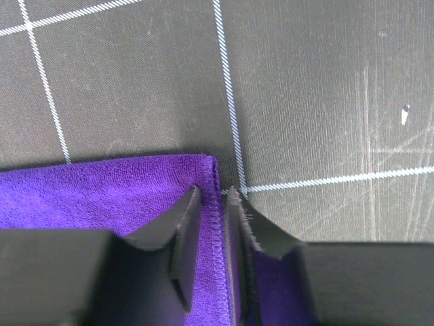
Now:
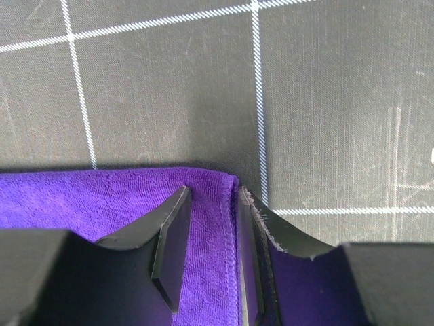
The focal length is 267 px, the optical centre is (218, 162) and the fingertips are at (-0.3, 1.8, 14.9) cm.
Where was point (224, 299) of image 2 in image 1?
[212, 283]
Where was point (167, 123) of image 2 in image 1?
[136, 107]
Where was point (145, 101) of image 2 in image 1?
[112, 87]
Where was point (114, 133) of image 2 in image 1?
[84, 122]
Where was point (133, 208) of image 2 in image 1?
[113, 199]
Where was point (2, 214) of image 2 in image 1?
out of view
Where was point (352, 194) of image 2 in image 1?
[327, 164]
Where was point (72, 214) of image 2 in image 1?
[50, 210]
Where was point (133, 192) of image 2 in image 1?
[110, 183]
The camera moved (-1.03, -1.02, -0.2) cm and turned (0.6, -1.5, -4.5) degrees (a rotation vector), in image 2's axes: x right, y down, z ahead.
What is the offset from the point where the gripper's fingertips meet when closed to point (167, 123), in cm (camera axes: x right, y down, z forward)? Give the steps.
Same point in image 1: (136, 107)
Lens distortion: small
Without the rotation = (136, 107) rotated by (-0.6, 1.5, 4.5) degrees = (148, 104)
Parallax in x = 148 - 167 = -19 px
Pixels from centre = 148 - 218 = -70 px
Depth = (focal length × move right - pixels from centre × move ahead) / parallax = (267 × (-1.03) - (-70) × (-0.2)) / (-19) = (-275.01 - 14) / (-19) = -289.01 / (-19) = 15.2 cm
Right of the camera = (x - centre x) × depth / focal length = (167 - 218) × 15.2 / 267 = -2.9 cm
Down from the camera = (y - centre y) × depth / focal length = (123 - 162) × 15.2 / 267 = -2.2 cm
From the fingertips = (right, down, depth) - fingertips = (-2.9, -2.2, 15.2) - (-0.3, 1.8, 14.9) = (-2.6, -4.0, 0.3) cm
Is that point where the fingertips would close? no
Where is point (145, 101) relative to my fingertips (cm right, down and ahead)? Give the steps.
Same point in image 1: (112, 87)
Lens distortion: small
Without the rotation = (112, 87) rotated by (-0.6, 1.5, 4.5) degrees = (126, 83)
Parallax in x = 126 - 145 = -19 px
Pixels from centre = 126 - 218 = -92 px
Depth = (focal length × move right - pixels from centre × move ahead) / parallax = (267 × (-1.03) - (-92) × (-0.2)) / (-19) = (-275.01 - 18.4) / (-19) = -293.41 / (-19) = 15.4 cm
Right of the camera = (x - centre x) × depth / focal length = (145 - 218) × 15.4 / 267 = -4.2 cm
Down from the camera = (y - centre y) × depth / focal length = (101 - 162) × 15.4 / 267 = -3.5 cm
From the fingertips = (right, down, depth) - fingertips = (-4.2, -3.5, 15.4) - (-0.3, 1.8, 14.9) = (-3.9, -5.3, 0.5) cm
Is that point where the fingertips would close? no
